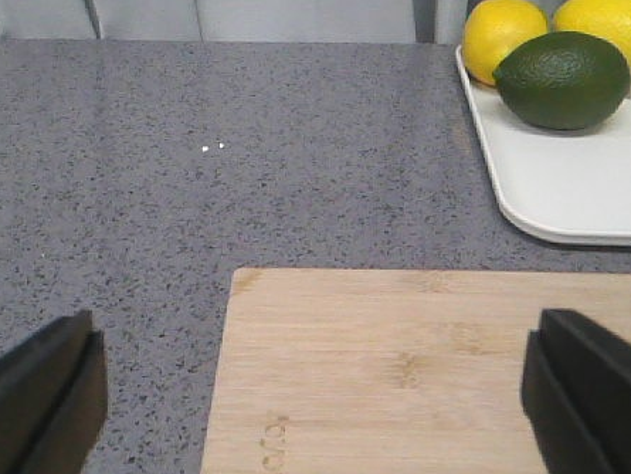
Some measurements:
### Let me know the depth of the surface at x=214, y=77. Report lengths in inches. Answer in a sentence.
It's 21.8 in away.

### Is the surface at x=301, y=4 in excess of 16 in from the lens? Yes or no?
yes

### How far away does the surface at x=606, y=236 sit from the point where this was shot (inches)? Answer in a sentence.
I'd say 14.8 in.

